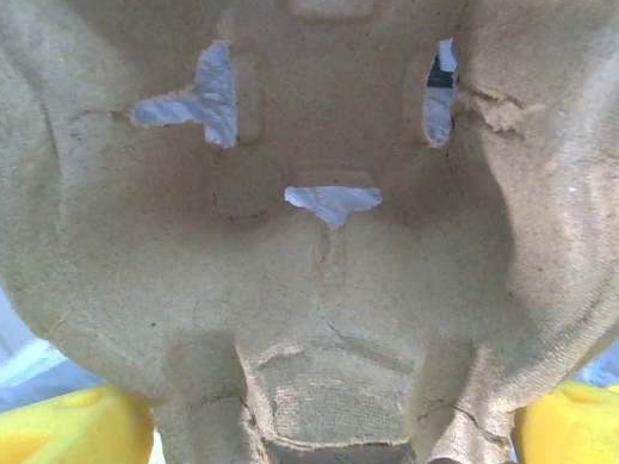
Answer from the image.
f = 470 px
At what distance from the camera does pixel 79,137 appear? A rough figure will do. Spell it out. Seventy-one millimetres
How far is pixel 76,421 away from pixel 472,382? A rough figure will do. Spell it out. Sixty-five millimetres
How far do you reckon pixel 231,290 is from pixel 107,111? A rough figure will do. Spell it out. Thirty-five millimetres
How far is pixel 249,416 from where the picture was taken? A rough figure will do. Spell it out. Eighty-eight millimetres
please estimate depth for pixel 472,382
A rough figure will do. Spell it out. Eighty-one millimetres
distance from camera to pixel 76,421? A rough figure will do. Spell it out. Seventy-three millimetres
